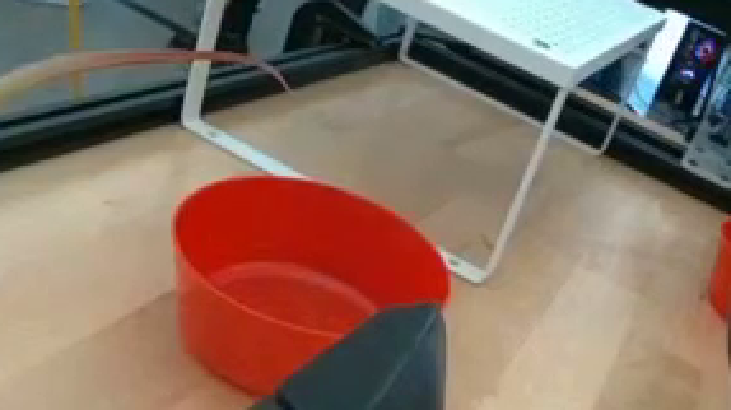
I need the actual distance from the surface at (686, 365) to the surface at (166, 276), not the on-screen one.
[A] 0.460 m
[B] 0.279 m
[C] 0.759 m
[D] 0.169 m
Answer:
B
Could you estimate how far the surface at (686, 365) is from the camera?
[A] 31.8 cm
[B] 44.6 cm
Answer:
B
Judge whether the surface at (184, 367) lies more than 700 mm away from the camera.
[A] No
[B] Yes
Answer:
A
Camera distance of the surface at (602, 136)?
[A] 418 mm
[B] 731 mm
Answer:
B
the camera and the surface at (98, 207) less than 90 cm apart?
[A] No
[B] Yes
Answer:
B
